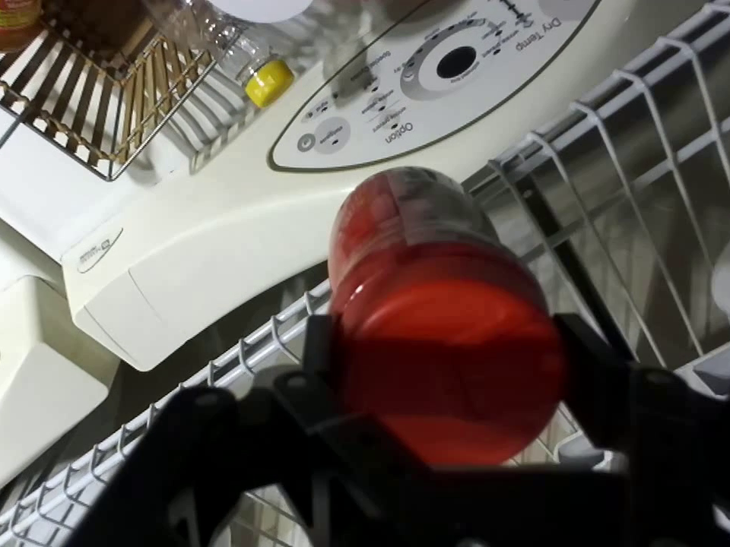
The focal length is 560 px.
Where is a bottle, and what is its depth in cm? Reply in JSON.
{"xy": [448, 359], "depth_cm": 14.7}
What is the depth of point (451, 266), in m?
0.14
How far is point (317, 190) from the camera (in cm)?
48.4
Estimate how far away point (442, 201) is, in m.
0.19
